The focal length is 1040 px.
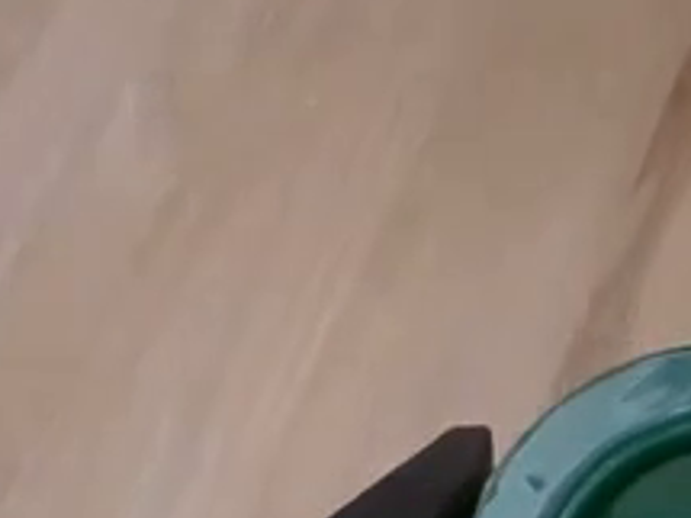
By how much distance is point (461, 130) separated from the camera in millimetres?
226

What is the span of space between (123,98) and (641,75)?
11.4cm

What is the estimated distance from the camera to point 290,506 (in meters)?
0.20

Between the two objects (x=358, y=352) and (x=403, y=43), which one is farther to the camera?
(x=403, y=43)

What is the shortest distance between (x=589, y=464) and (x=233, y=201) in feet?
0.53

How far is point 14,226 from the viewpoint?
0.793 feet

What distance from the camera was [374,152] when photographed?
22.9 centimetres

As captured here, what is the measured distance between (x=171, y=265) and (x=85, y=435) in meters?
0.04

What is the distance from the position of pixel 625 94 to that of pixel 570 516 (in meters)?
0.16

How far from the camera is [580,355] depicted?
20.1 centimetres

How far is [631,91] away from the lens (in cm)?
22.0

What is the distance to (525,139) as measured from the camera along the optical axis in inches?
8.73

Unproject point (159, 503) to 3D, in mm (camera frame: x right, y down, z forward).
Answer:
(-34, 47, 211)

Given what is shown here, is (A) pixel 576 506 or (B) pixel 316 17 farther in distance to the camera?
(B) pixel 316 17

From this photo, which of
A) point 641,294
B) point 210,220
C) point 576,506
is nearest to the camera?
point 576,506

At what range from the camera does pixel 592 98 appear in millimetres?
222

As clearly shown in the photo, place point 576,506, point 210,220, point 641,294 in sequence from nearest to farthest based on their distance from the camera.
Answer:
point 576,506 < point 641,294 < point 210,220

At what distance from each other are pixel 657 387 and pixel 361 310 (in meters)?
0.14

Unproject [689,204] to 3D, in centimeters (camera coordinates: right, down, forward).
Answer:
(7.1, -1.2, 20.7)

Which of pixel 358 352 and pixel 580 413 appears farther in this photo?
pixel 358 352

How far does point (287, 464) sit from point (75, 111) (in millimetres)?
95

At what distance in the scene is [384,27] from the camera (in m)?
0.24

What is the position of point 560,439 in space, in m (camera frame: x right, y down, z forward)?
(0.017, 0.014, 0.081)
